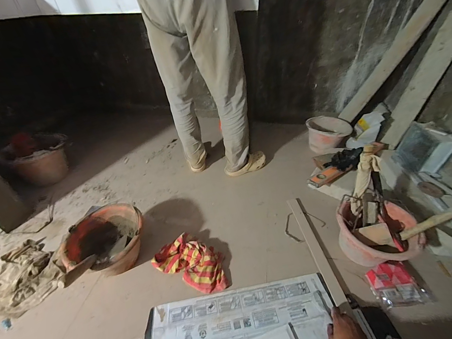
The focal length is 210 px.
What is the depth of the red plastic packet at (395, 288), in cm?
69.4
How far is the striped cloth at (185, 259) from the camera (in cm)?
75.5
